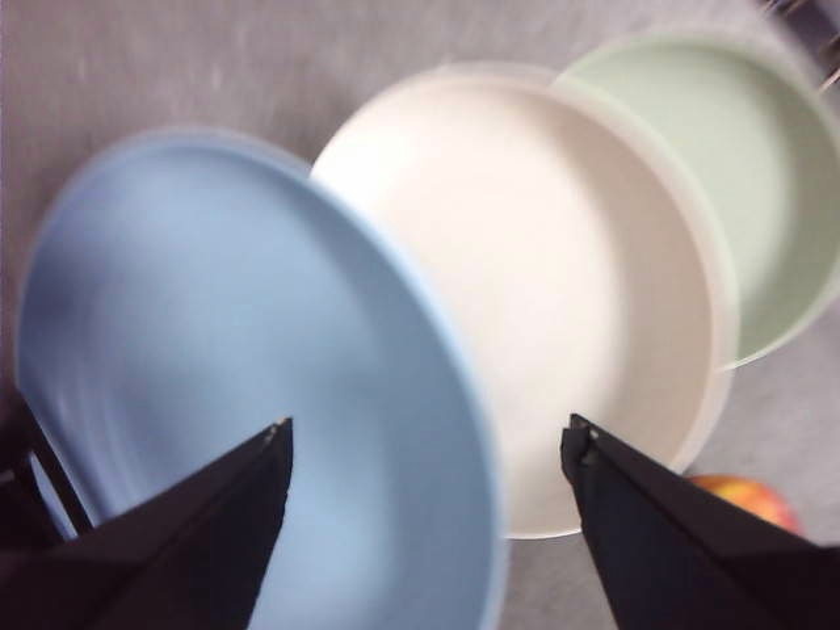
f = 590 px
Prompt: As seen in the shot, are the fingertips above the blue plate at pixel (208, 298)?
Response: No.

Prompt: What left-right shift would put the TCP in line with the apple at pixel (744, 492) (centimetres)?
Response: Something like 17.9 cm right.

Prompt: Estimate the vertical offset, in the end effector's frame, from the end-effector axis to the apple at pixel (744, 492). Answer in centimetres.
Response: Move the gripper 14.2 cm down.

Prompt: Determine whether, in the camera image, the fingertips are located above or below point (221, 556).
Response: The fingertips appear above point (221, 556) in the camera image.

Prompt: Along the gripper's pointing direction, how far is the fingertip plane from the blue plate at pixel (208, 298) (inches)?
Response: Something like 3.4 in.

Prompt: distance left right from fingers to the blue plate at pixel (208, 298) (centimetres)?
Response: That's 7.9 cm left.

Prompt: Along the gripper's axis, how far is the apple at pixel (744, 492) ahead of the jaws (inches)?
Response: I'd say 6.7 in.

